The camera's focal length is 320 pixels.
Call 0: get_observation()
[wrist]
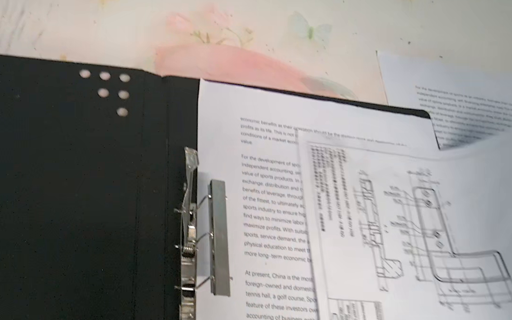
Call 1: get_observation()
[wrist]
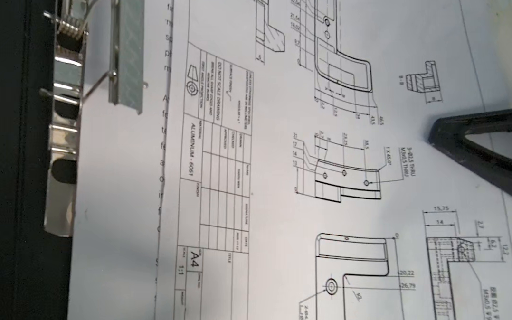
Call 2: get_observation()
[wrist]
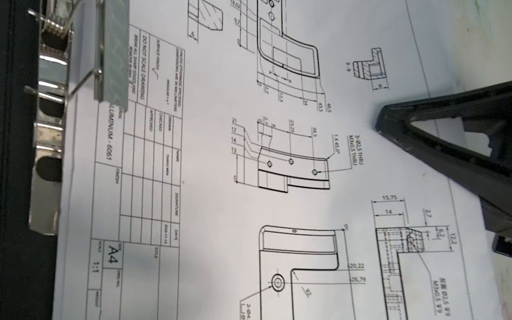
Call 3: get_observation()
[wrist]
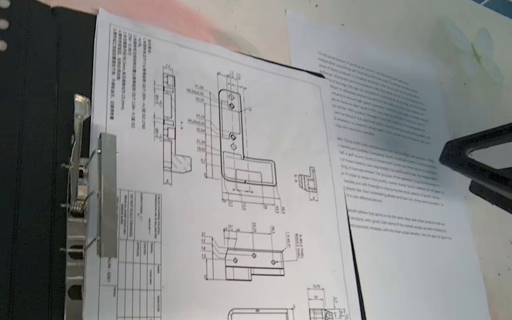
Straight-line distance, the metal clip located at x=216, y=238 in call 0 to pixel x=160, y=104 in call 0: 11.2 cm.
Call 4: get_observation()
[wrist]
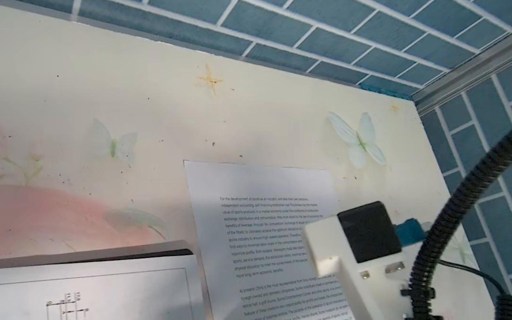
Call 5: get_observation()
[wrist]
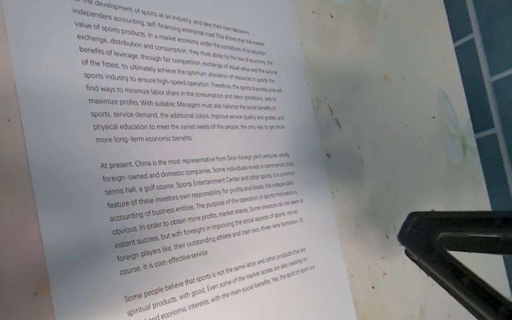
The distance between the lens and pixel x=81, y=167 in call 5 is 14.1 cm.
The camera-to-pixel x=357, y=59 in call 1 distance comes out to 23.0 cm.
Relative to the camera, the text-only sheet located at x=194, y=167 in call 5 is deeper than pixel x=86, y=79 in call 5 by 3.3 cm.
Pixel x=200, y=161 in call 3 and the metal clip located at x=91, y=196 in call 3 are 8.4 cm apart.
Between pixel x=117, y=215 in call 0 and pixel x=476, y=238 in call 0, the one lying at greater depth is pixel x=476, y=238 in call 0.
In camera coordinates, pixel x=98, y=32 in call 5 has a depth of 16.9 cm.
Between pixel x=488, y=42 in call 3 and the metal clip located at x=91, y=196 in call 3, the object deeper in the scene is pixel x=488, y=42 in call 3.
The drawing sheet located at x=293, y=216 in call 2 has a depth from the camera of 17.8 cm.
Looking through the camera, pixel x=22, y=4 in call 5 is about 14.4 cm away.
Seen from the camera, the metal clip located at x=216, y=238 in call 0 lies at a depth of 19.1 cm.
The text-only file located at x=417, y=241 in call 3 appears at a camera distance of 34.4 cm.
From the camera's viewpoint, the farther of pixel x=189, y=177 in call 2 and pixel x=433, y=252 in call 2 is pixel x=433, y=252 in call 2.
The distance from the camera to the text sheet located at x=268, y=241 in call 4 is 32.7 cm.
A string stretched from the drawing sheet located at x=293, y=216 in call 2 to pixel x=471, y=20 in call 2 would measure 42.4 cm.
